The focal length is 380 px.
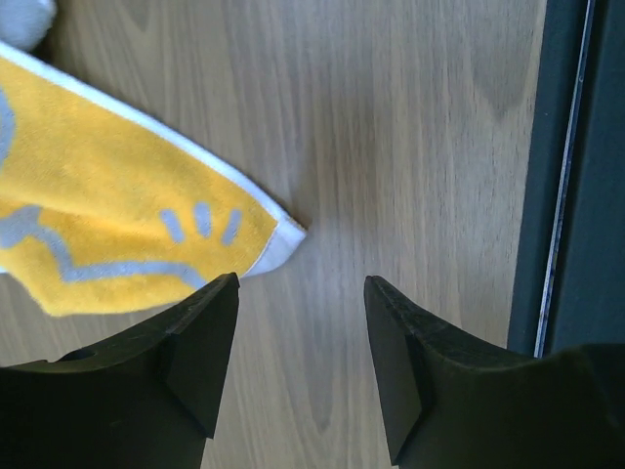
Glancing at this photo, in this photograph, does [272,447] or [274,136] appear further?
[272,447]

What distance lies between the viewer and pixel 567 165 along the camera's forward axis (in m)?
0.17

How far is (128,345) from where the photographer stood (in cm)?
8.1

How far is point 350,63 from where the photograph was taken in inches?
6.96

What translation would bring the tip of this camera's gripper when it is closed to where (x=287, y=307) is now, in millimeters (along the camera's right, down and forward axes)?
(-11, 24, 78)

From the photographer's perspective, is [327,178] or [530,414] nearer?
[530,414]

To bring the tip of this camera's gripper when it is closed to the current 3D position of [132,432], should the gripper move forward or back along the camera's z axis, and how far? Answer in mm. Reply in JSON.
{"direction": "back", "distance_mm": 82}

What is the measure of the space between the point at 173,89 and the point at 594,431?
0.21 metres

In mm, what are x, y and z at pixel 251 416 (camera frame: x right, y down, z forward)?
(-44, 122, 263)

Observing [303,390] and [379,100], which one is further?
[303,390]

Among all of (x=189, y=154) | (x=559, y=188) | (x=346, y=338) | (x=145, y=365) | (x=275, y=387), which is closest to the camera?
(x=145, y=365)

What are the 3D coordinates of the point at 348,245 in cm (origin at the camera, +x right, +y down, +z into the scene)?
(1.8, 0.3, 20.8)

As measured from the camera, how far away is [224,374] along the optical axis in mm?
131

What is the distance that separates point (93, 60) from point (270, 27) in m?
0.10

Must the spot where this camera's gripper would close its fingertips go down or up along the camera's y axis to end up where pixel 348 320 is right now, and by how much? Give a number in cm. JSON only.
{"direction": "down", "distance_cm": 3.1}

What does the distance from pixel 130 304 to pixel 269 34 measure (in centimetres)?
15.6

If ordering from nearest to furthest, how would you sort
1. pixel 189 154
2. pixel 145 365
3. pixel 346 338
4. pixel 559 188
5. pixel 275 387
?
pixel 145 365 < pixel 559 188 < pixel 189 154 < pixel 346 338 < pixel 275 387

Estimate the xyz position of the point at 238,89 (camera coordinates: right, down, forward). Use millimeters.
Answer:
(-38, -75, 189)

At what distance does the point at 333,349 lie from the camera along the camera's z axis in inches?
9.15

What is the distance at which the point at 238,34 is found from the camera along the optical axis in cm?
18.1

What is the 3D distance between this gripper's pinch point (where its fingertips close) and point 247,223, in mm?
68

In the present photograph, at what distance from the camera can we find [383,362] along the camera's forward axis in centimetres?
11.5

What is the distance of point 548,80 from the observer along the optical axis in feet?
0.54

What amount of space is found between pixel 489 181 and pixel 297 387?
0.554ft

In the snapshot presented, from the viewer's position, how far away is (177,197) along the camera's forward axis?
0.676ft

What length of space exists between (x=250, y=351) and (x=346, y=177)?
0.13m
